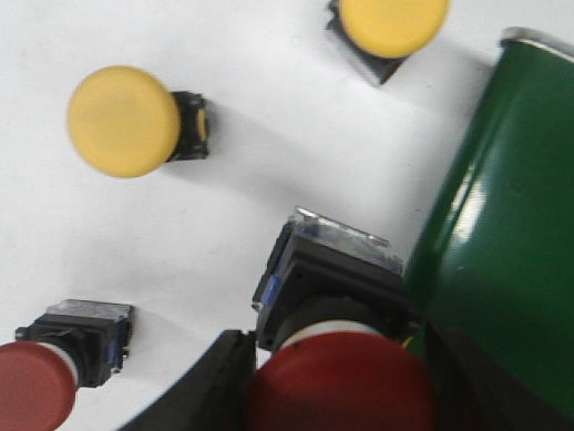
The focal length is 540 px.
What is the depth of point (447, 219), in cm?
21.3
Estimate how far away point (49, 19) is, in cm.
25.6
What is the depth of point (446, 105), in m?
0.271
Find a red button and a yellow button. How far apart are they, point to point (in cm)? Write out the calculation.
Red button: at (340, 407), depth ~ 10.4 cm
Yellow button: at (123, 116), depth ~ 19.1 cm
Difference in the image plane ~ 10.7 cm
Depth difference = 19.1 - 10.4 = 8.7 cm
Total distance = sqrt(difference in the image plane**2 + depth difference**2) = sqrt(10.7**2 + 8.7**2) = 13.8 cm
